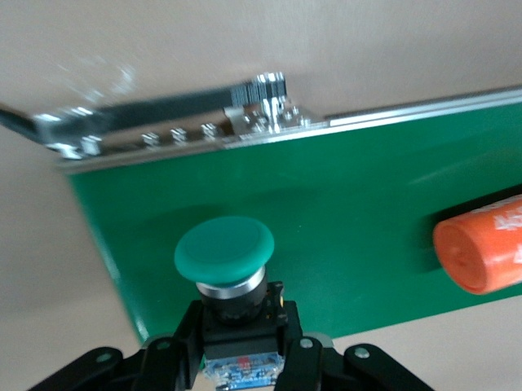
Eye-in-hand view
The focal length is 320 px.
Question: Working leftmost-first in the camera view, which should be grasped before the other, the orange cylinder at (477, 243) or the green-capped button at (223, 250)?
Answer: the green-capped button

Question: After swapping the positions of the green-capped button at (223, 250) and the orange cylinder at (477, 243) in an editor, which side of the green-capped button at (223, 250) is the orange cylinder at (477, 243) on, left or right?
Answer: left

